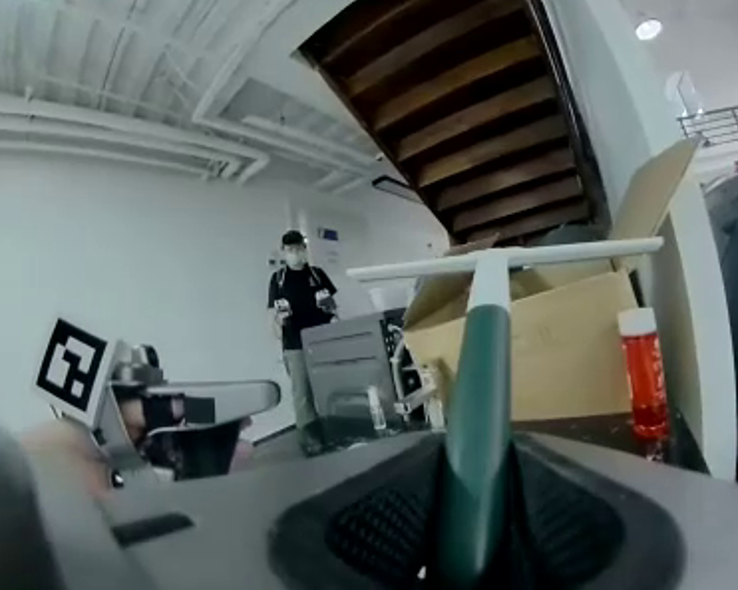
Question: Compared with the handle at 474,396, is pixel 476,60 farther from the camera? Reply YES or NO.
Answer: YES

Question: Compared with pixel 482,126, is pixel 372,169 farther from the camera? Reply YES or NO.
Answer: YES

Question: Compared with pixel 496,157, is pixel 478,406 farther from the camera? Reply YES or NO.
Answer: NO

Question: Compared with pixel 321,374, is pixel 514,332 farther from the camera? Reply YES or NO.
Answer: NO

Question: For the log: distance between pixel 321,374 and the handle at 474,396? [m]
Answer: 1.33 m

